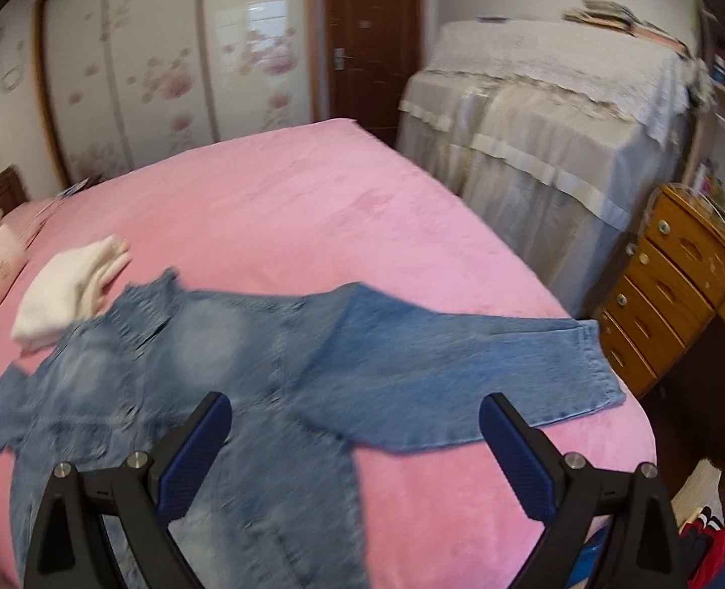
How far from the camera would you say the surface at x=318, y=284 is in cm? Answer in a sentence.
Its depth is about 44.2 centimeters.
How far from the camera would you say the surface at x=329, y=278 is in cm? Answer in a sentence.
Its depth is about 45.3 centimeters.
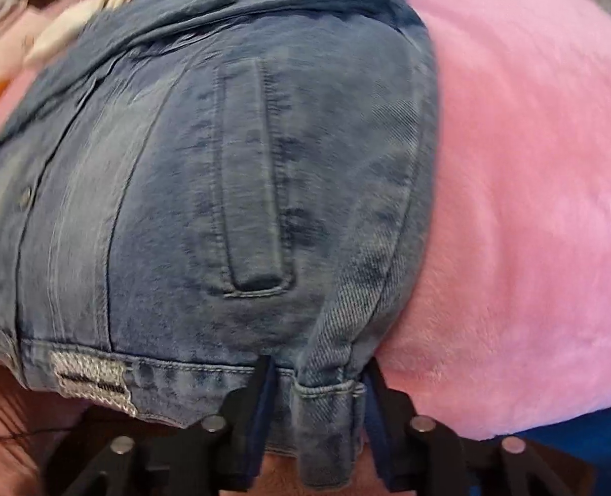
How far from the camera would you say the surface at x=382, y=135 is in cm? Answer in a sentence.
Its depth is about 12.1 centimeters.
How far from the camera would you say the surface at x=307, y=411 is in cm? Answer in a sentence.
Its depth is about 9.2 centimeters.
